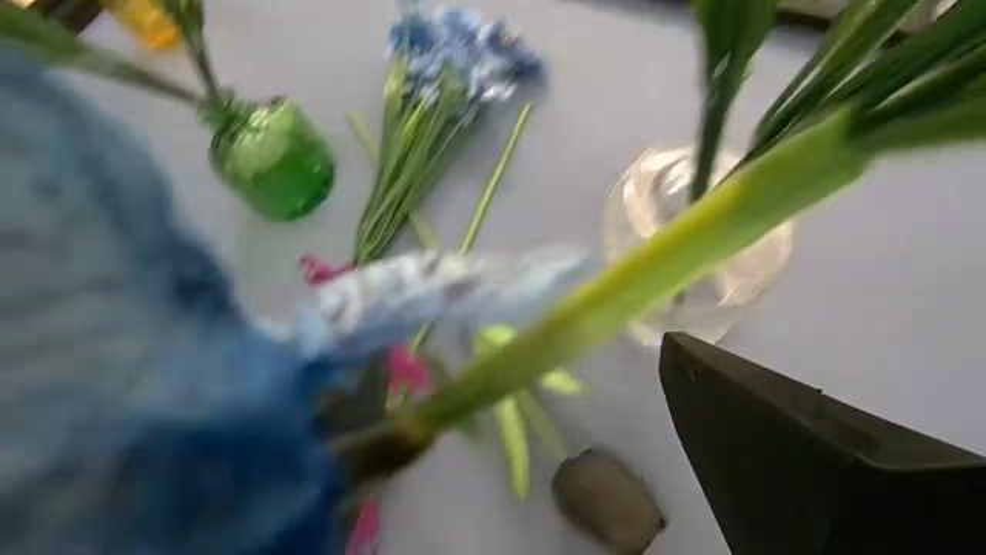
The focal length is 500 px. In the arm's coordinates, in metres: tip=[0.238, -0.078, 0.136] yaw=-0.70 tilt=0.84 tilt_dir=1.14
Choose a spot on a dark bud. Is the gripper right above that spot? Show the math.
Dark bud: at (607, 506)
Spot straight below the gripper: (600, 439)
Offset right in the picture ≈ 0.003 m
Offset up in the picture ≈ -0.029 m
Picture right, in the arm's axes = (cos(yaw), sin(yaw)) = (cos(-0.70), sin(-0.70)) = (0.765, -0.644)
Picture up, in the arm's axes = (-sin(yaw), cos(yaw)) = (0.644, 0.765)
Move = offset right × picture right + offset up × picture up = 0.003 × (0.765, -0.644) + (-0.029) × (0.644, 0.765) = (-0.016, -0.024) m
Target = tip + move = (0.238, -0.078) + (-0.016, -0.024) = (0.222, -0.102) m
Distance to move = √((-0.016)² + (-0.024)²) = 0.029 m
Lined up (within 0.02 m)? 0.029 ≥ 0.02, so no
